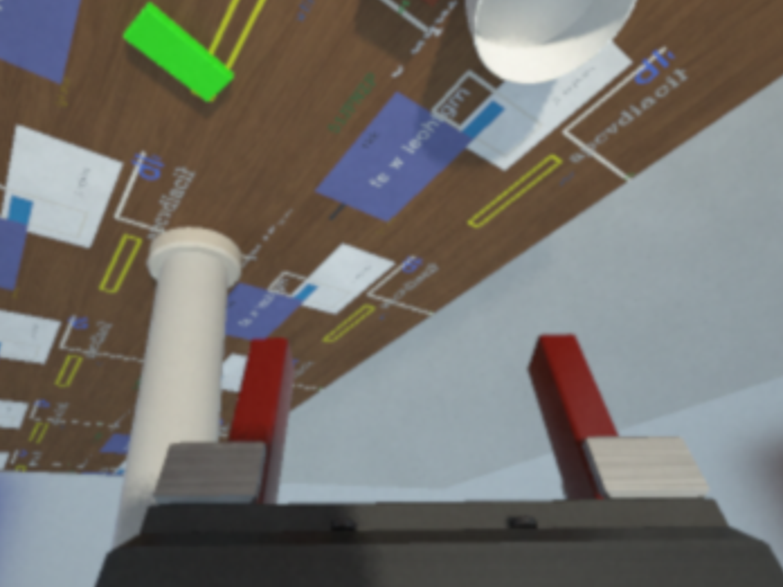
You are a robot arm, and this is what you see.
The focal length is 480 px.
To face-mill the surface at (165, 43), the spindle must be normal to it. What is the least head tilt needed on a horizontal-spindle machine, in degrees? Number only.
89
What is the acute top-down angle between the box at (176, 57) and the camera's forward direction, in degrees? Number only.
31
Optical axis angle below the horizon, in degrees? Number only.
32
